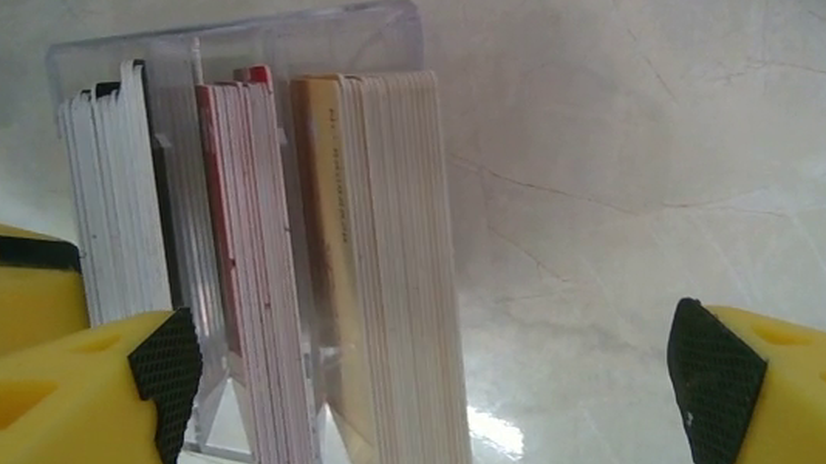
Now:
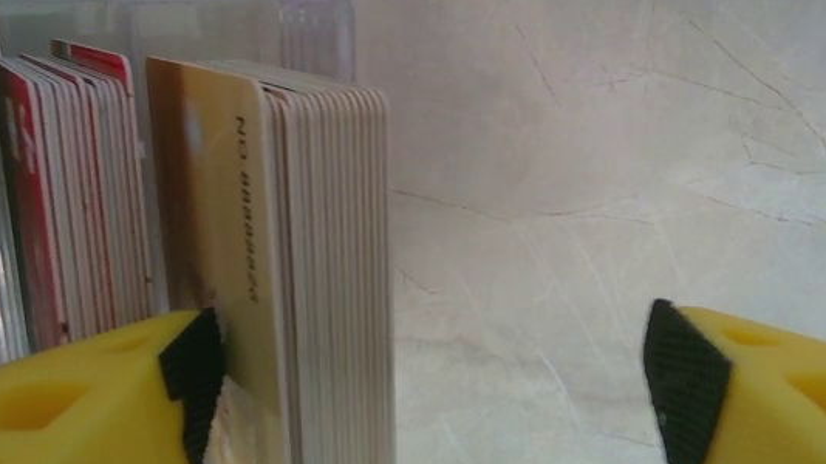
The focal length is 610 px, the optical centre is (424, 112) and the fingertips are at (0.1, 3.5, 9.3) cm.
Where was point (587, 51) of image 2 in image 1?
[700, 48]
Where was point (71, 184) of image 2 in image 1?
[235, 159]
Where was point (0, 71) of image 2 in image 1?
[198, 89]
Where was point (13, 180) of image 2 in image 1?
[207, 167]
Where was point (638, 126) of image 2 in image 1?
[761, 117]
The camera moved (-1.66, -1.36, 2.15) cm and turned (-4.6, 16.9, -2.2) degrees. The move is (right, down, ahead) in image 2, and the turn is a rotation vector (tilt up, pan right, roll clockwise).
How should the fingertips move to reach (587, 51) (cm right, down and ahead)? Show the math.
Same point in image 1: (700, 48)
Lens distortion: small
Without the rotation = (700, 48) rotated by (4.6, -16.9, 2.2) degrees = (508, 12)
Parallax in x = 508 - 587 = -79 px
Pixels from centre = 508 - 424 = 84 px
Depth = (focal length · move right - pixels from centre · move ahead) / parallax = (610 · (-1.66) - 84 · 2.15) / (-79) = (-1012.6 - 180.6) / (-79) = -1193.2 / (-79) = 15.1 cm
Right of the camera = (x - centre x) · depth / focal length = (587 - 424) · 15.1 / 610 = 4.0 cm
Down from the camera = (y - centre y) · depth / focal length = (51 - 112) · 15.1 / 610 = -1.5 cm
Offset = (right, down, depth) - fingertips = (4.0, -1.5, 15.1) - (0.1, 3.5, 9.3) = (3.9, -5.0, 5.8) cm
Between the fingers? no
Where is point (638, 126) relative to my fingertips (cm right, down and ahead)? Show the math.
Same point in image 1: (761, 117)
Lens distortion: small
Without the rotation = (761, 117) rotated by (4.6, -16.9, 2.2) degrees = (555, 78)
Parallax in x = 555 - 638 = -83 px
Pixels from centre = 555 - 424 = 131 px
Depth = (focal length · move right - pixels from centre · move ahead) / parallax = (610 · (-1.66) - 131 · 2.15) / (-83) = (-1012.6 - 281.65) / (-83) = -1294.25 / (-83) = 15.6 cm
Right of the camera = (x - centre x) · depth / focal length = (638 - 424) · 15.6 / 610 = 5.5 cm
Down from the camera = (y - centre y) · depth / focal length = (126 - 112) · 15.6 / 610 = 0.4 cm
Offset = (right, down, depth) - fingertips = (5.5, 0.4, 15.6) - (0.1, 3.5, 9.3) = (5.4, -3.1, 6.3) cm
Between the fingers? no
